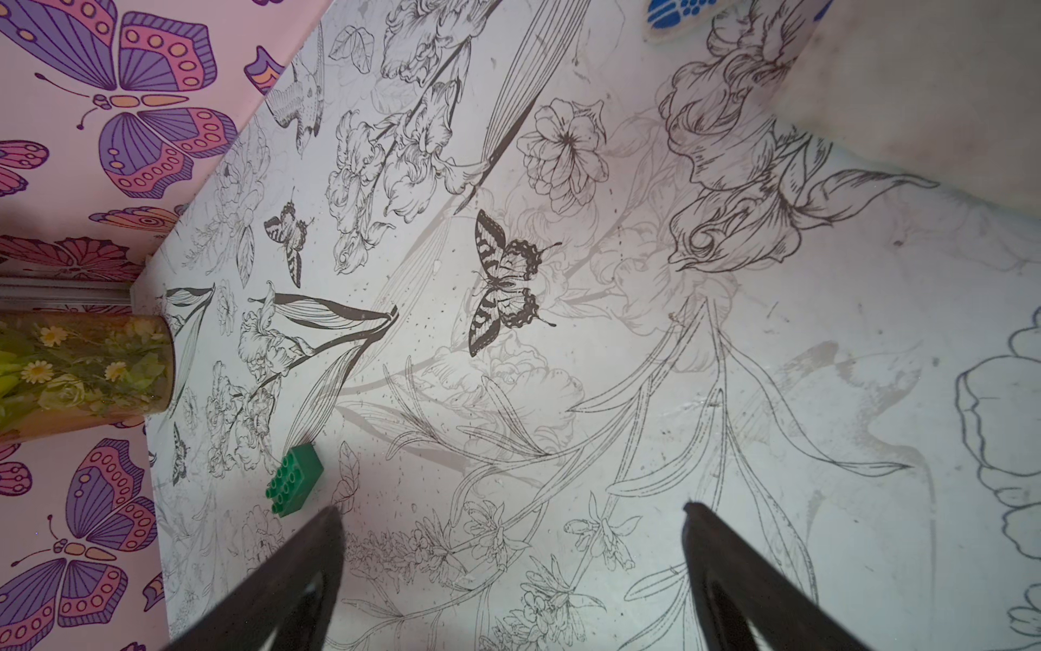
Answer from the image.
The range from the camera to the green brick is 13.3 in.
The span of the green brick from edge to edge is 1.4 in.
